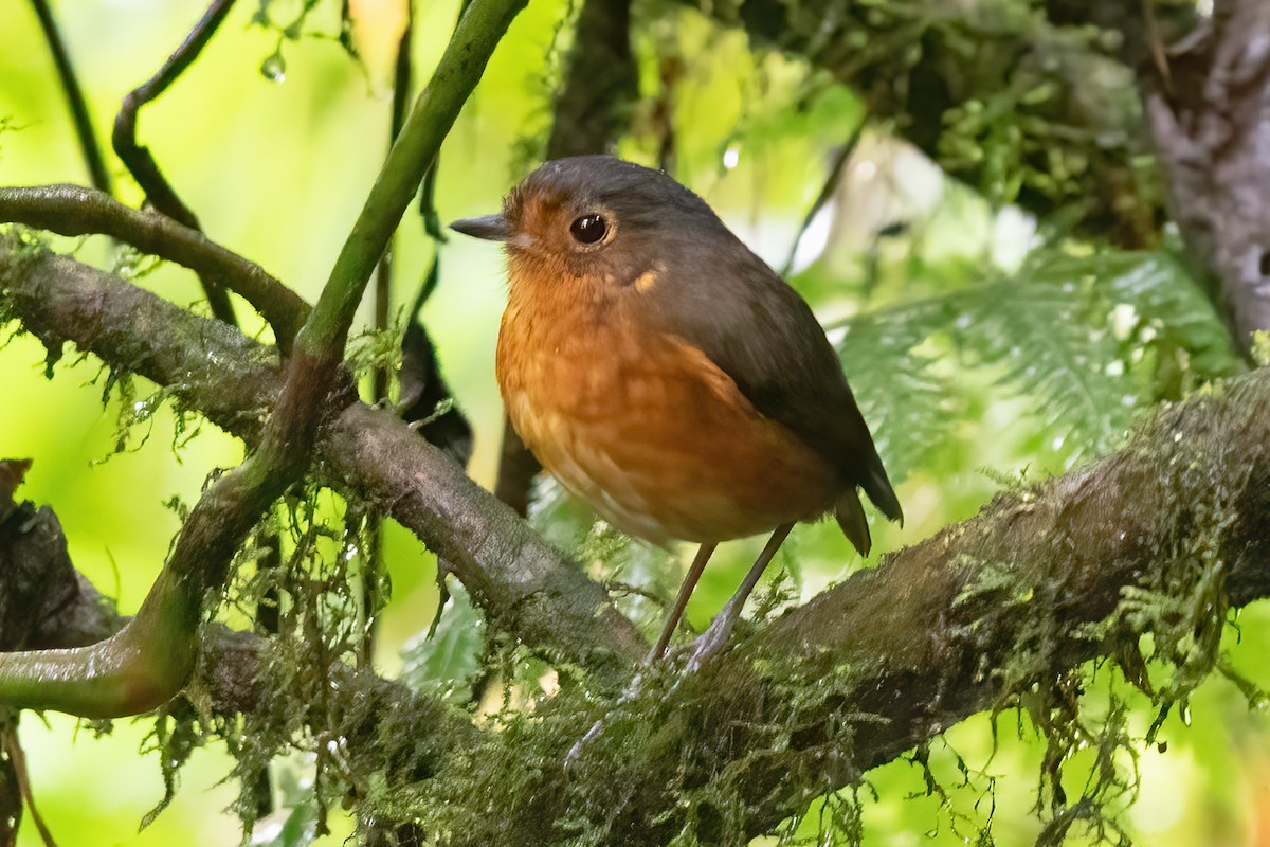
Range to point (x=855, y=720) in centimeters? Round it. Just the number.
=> 36
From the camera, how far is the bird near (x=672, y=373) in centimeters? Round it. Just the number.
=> 39
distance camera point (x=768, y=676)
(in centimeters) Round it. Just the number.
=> 37
